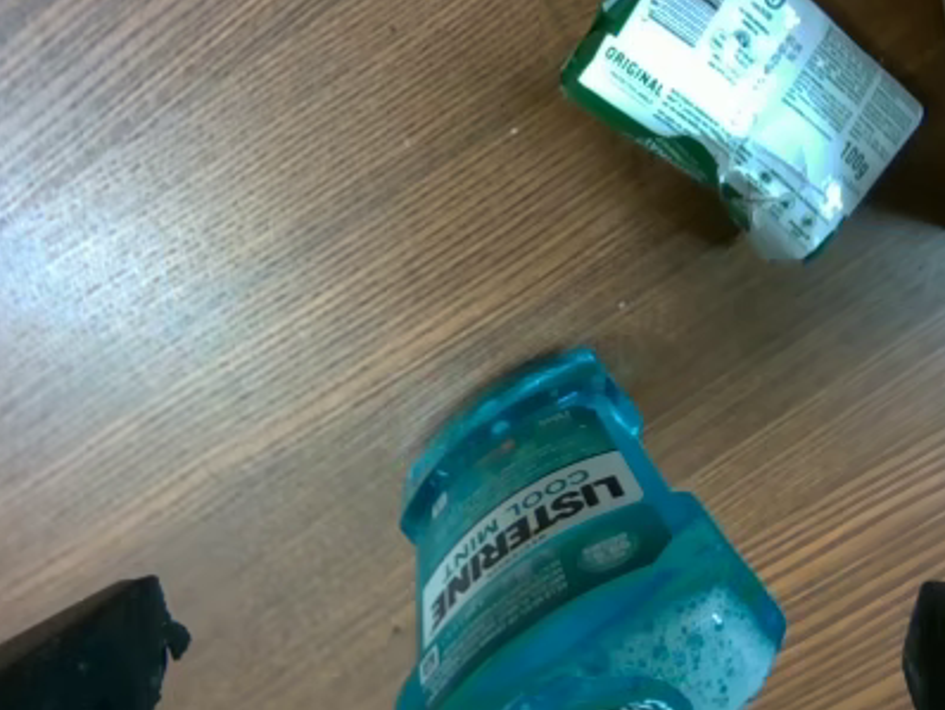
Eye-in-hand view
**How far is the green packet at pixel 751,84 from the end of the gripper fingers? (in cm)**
15.6cm

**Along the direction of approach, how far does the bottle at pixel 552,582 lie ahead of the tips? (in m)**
0.035m

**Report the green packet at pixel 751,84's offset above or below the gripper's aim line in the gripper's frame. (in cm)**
up by 4.5cm

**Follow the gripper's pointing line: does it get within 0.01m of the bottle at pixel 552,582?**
no

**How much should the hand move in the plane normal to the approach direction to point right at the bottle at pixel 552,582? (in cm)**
right by 0.3cm / down by 2.7cm

